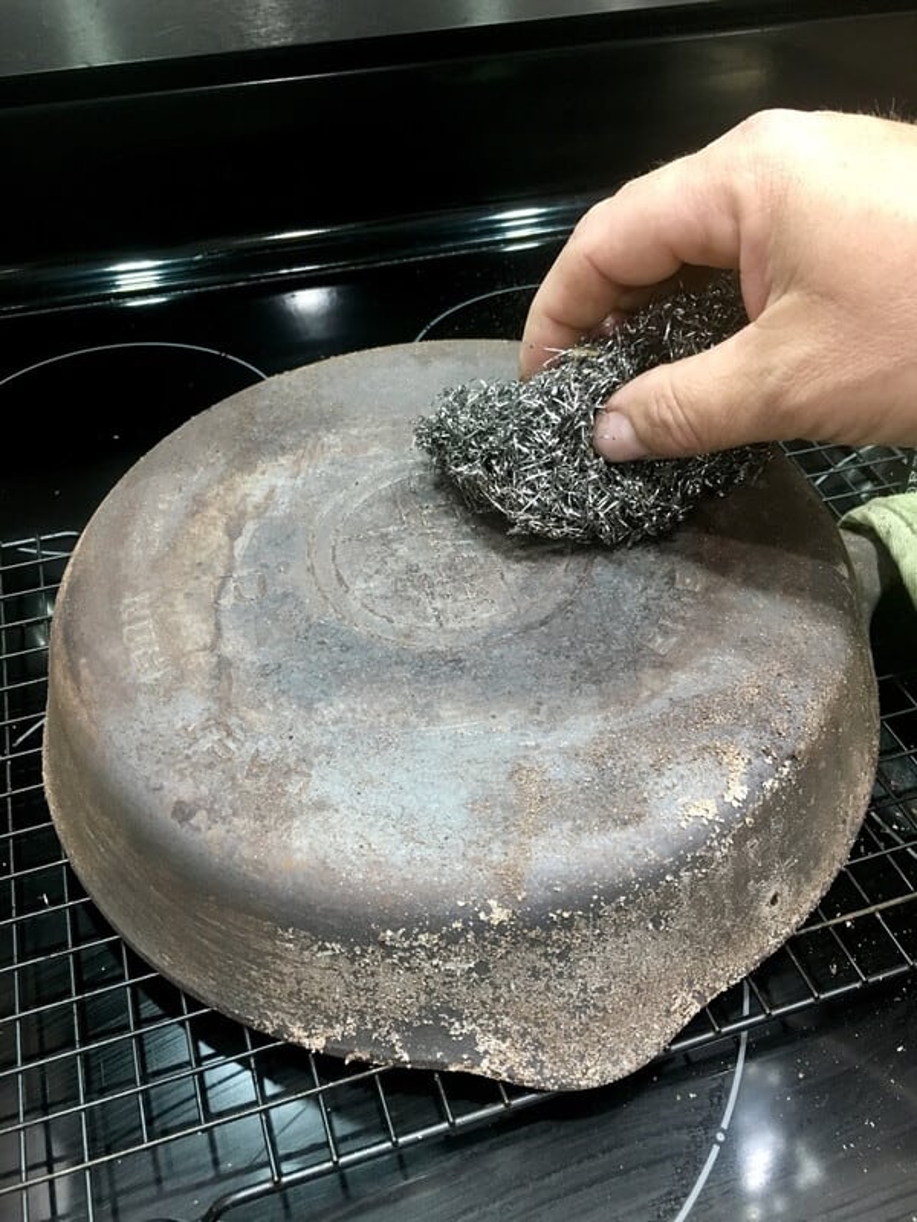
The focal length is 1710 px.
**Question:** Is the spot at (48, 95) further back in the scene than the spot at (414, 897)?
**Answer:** Yes.

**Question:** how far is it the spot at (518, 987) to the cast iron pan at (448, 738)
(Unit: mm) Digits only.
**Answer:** 80

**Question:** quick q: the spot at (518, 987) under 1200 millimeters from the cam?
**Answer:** Yes.

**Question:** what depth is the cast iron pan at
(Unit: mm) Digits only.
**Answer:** 538

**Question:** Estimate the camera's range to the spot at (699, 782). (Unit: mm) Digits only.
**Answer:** 529

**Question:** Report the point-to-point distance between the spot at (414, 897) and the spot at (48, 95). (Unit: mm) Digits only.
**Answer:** 425

